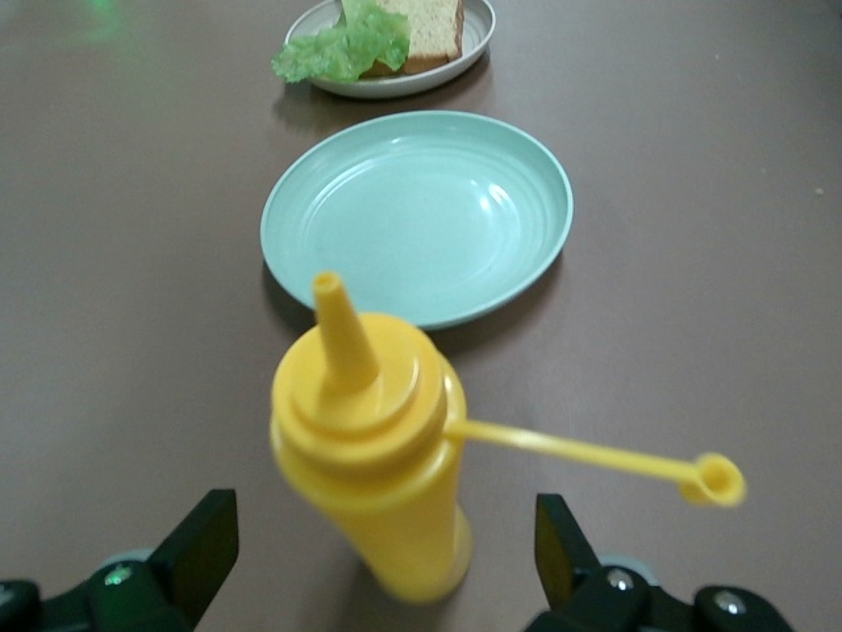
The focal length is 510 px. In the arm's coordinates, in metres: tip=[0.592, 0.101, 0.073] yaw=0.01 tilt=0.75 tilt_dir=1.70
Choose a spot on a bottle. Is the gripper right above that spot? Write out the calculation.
Bottle: at (366, 395)
Going straight down, the gripper lands at: (390, 503)
Gap right in the image: about 0.006 m (measured in the arm's xy plane; from this camera angle, the point appears left of the landing spot)
Gap up in the image: about 0.003 m
Image right, in the arm's axes = (cos(yaw), sin(yaw)) = (cos(0.01), sin(0.01)) = (1.000, 0.010)
Image up, in the arm's axes = (-sin(yaw), cos(yaw)) = (-0.010, 1.000)
Move = gap right * image right + gap up * image up = 0.006 * (1.000, 0.010) + 0.003 * (-0.010, 1.000) = (0.006, 0.003) m
Goal = tip + move = (0.592, 0.101) + (0.006, 0.003) = (0.598, 0.104) m
Distance to move = sqrt(0.006^2 + 0.003^2) = 0.007 m
Lined up (within 0.02 m)? 0.007 < 0.02, so yes
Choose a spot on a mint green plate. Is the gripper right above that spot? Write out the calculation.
Mint green plate: at (440, 211)
Going straight down, the gripper lands at: (390, 503)
Gap right in the image: about 0.016 m
Gap up in the image: about 0.216 m
Image right, in the arm's axes = (cos(yaw), sin(yaw)) = (cos(0.01), sin(0.01)) = (1.000, 0.010)
Image up, in the arm's axes = (-sin(yaw), cos(yaw)) = (-0.010, 1.000)
Move = gap right * image right + gap up * image up = 0.016 * (1.000, 0.010) + 0.216 * (-0.010, 1.000) = (0.014, 0.216) m
Goal = tip + move = (0.592, 0.101) + (0.014, 0.216) = (0.606, 0.317) m
Distance to move = sqrt(0.014^2 + 0.216^2) = 0.216 m
Lined up (within 0.02 m)? 0.216 >= 0.02, so no
